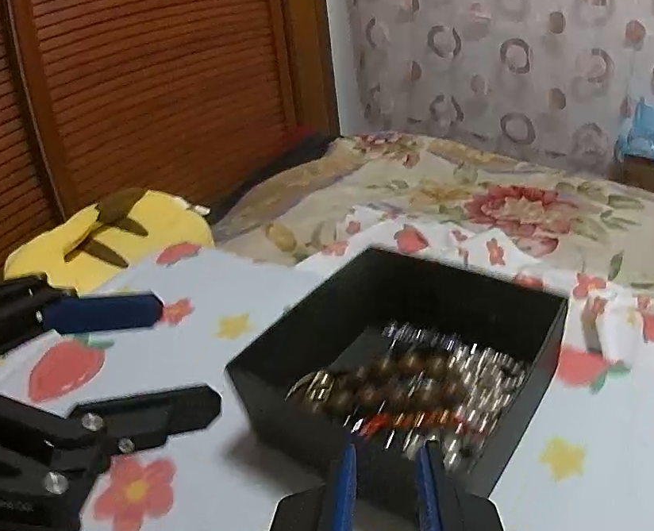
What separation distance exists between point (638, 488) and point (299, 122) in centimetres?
136.4

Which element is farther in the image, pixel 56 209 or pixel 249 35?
pixel 249 35

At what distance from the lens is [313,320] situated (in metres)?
0.276

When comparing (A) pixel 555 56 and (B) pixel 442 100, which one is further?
(B) pixel 442 100

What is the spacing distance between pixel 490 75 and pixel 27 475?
2132mm

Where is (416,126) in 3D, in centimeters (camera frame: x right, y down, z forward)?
(40.6, -66.7, 223.6)

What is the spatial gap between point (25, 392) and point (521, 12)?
2023 mm

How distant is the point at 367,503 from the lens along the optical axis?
0.212 metres

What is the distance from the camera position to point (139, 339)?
1.203 feet

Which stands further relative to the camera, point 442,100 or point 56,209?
point 442,100

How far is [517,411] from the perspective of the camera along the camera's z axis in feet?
0.632

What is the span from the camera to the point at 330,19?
2.129 meters

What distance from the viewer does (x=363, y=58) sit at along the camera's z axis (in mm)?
2218

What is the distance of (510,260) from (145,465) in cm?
75.9

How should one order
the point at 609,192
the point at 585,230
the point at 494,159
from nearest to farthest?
the point at 585,230
the point at 609,192
the point at 494,159

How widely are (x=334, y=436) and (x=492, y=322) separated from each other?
0.397ft

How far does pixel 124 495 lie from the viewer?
0.778 feet

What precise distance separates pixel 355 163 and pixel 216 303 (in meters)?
0.991

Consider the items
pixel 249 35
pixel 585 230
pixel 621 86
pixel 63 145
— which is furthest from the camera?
pixel 621 86

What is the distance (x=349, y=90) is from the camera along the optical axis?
232.9 cm

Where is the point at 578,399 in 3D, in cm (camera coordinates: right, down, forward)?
(14.0, 7.2, 24.0)

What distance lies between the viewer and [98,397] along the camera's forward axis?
12.39 inches

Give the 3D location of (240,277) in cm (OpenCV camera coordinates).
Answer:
(-7.5, 0.9, 41.8)
